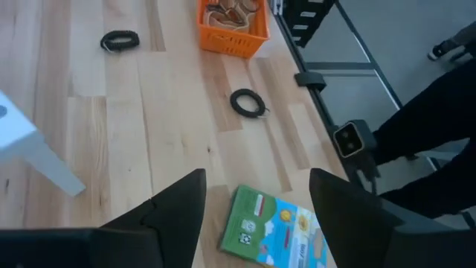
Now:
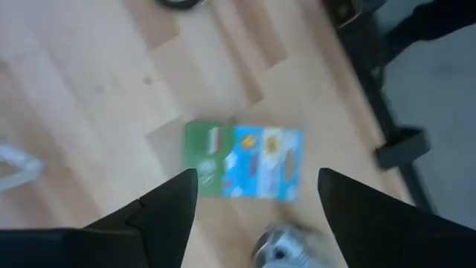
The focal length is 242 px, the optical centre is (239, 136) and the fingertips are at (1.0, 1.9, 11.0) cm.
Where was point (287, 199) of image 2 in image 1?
out of view
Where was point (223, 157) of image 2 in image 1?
[264, 221]
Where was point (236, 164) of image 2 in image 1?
[273, 232]
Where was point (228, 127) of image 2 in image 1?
[271, 197]
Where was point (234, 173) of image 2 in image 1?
[270, 240]
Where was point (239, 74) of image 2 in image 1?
[277, 167]
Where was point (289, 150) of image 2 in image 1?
[316, 230]
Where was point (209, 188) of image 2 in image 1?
[247, 248]
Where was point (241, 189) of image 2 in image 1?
[274, 258]
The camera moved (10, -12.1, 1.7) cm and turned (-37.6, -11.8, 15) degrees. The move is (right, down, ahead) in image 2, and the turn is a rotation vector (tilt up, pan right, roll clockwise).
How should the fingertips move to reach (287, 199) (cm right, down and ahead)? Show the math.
Same point in image 1: out of view, so can't triangulate
Estimated depth ≈ 24.6 cm
Right of the camera = (x - centre x) · depth / focal length = (287 - 239) · 24.6 / 242 = 4.9 cm
Down from the camera = (y - centre y) · depth / focal length = (199 - 136) · 24.6 / 242 = 6.4 cm
Offset = (right, down, depth) - fingertips = (4.9, 6.4, 24.6) - (1.0, 1.9, 11.0) = (3.9, 4.5, 13.6) cm
Would the fingertips close on that exact spot? no
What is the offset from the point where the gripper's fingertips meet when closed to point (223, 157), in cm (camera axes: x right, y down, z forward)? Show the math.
Same point in image 1: (264, 221)
Lens distortion: small
Without the rotation = (264, 221) rotated by (37.6, 11.8, -15) degrees = (318, 40)
Disparity in y = 40 - 157 = -117 px
Pixels from centre = 40 - 136 = -96 px
Depth = (focal length · move down - pixels from centre · move ahead) / disparity = (242 · (-12.1) - (-96) · 1.7) / (-117) = (-2928.2 - (-163.2)) / (-117) = -2765 / (-117) = 23.6 cm
Right of the camera = (x - centre x) · depth / focal length = (223 - 239) · 23.6 / 242 = -1.6 cm
Down from the camera = (y - centre y) · depth / focal length = (157 - 136) · 23.6 / 242 = 2.0 cm
Offset = (right, down, depth) - fingertips = (-1.6, 2.0, 23.6) - (1.0, 1.9, 11.0) = (-2.6, 0.1, 12.6) cm
Would the fingertips close on that exact spot? no
